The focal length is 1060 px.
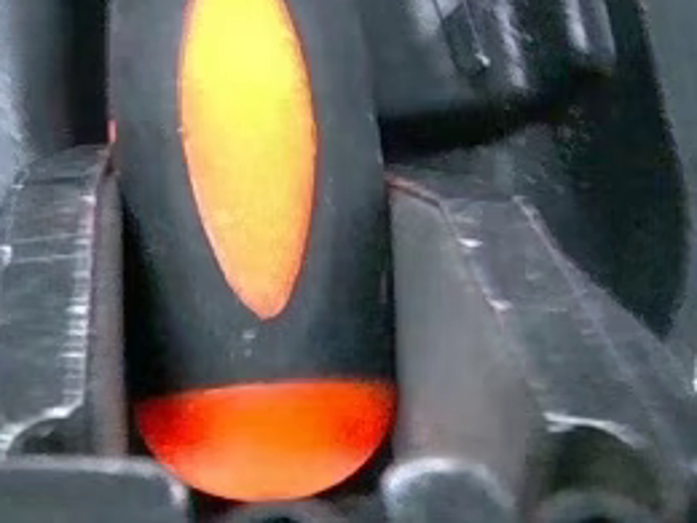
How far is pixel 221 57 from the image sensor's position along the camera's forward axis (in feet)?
0.326

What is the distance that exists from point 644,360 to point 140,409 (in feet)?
0.144

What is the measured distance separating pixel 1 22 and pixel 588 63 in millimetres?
64

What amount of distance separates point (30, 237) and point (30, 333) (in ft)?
0.054

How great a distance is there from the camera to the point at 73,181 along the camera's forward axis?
0.311ft

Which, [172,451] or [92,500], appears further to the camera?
[172,451]

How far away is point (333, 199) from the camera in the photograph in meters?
0.099

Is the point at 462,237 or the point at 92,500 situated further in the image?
the point at 462,237

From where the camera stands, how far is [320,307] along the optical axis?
96 millimetres

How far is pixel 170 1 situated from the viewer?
0.331ft

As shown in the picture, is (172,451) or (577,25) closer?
(172,451)

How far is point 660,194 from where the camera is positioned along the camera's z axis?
119mm

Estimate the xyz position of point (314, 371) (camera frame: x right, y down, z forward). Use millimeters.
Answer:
(-3, 10, 96)

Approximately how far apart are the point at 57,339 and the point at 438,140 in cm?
6.8

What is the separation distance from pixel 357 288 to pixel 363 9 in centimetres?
3.8

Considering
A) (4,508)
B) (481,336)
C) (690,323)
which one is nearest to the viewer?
(4,508)

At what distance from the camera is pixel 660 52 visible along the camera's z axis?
0.389 ft

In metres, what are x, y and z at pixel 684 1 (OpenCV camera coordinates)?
(0.036, -0.028, 0.120)

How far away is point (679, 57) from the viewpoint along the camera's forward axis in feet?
0.391

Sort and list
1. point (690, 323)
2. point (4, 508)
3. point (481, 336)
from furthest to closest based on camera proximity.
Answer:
point (690, 323)
point (481, 336)
point (4, 508)

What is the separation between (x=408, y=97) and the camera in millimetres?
121

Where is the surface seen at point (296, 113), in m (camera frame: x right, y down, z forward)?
(-0.005, -0.014, 0.099)
